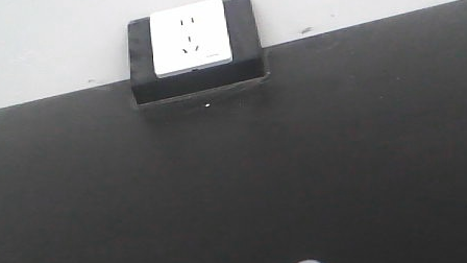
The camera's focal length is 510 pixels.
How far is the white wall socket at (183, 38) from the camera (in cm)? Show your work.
Actual size: about 8.7 cm
Edges: (152, 46), (226, 29)
Size in pixels = sqrt((226 - 152)^2 + (46 - 29)^2) = 76 px
Depth = focal length * actual size / size in pixels = 510 * 8.7 / 76 = 58.4 cm
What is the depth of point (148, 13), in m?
0.62
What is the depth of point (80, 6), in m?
0.61
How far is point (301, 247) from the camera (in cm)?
33.0
